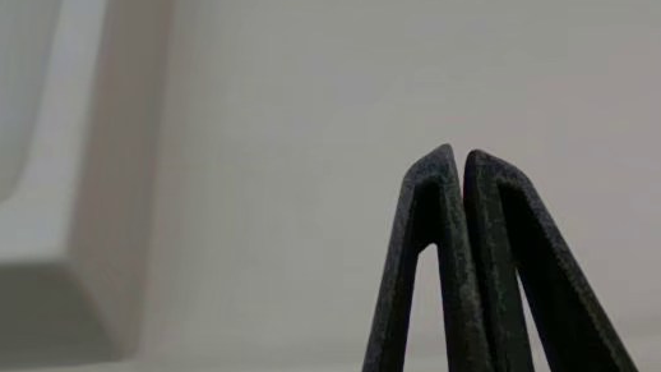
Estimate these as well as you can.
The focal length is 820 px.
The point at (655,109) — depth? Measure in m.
approximately 0.296 m
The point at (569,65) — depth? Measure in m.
approximately 0.312 m
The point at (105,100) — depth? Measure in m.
approximately 0.254 m
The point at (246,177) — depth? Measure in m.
approximately 0.290 m
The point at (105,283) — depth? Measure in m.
approximately 0.233 m
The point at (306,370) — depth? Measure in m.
approximately 0.238 m
